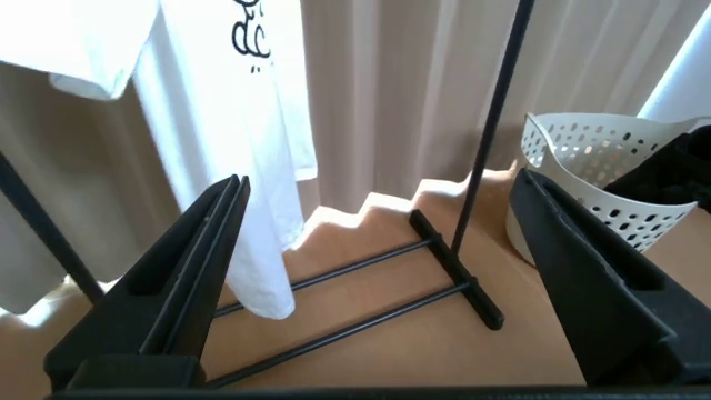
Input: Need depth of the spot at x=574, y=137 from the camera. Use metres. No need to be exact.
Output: Looks like 1.06 meters.
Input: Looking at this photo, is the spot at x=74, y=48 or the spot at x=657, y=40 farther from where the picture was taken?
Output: My answer is the spot at x=657, y=40.
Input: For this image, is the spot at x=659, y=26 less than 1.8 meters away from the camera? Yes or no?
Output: Yes
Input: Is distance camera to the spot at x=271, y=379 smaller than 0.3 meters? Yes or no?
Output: No
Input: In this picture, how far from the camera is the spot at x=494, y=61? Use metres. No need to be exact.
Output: I'd say 0.96 meters.
